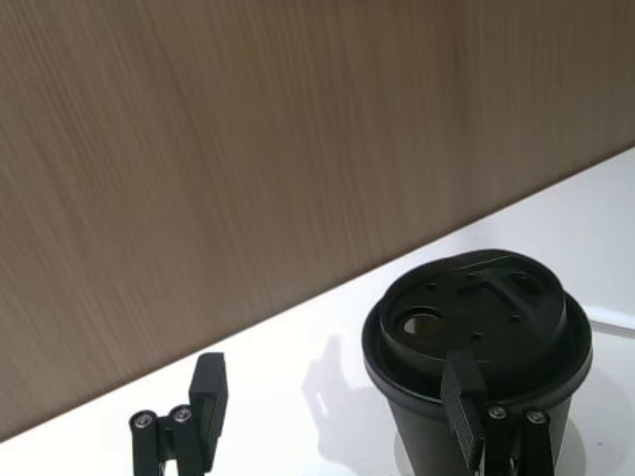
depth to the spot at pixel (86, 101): 307 millimetres
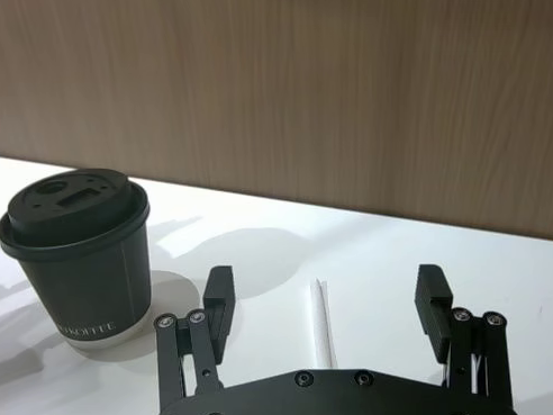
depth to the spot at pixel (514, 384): 272 millimetres
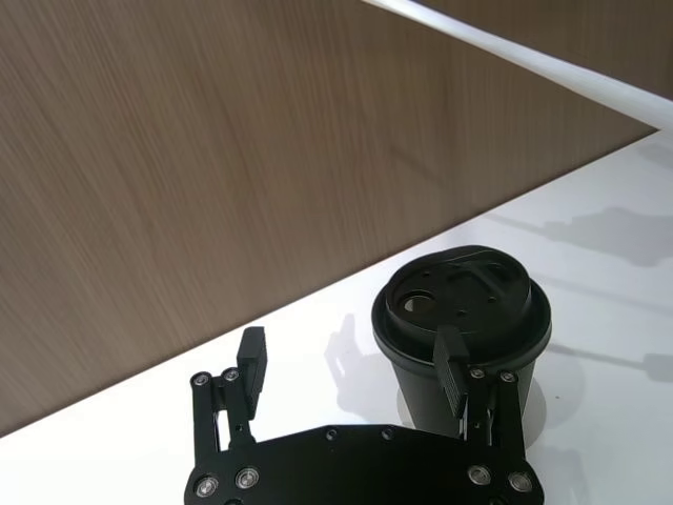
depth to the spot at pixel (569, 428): 244 millimetres
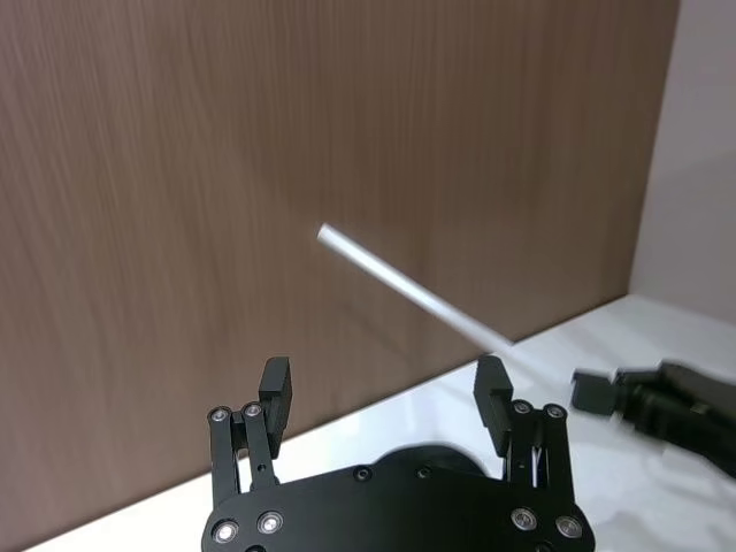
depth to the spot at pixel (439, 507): 109 millimetres
